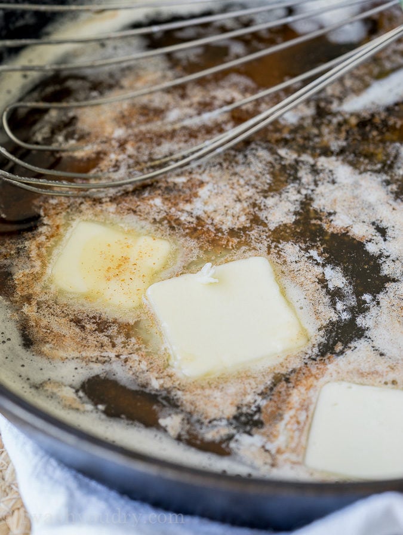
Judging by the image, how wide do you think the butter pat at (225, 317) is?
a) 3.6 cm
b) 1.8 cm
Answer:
a
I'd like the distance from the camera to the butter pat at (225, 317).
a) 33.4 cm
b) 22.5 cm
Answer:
b
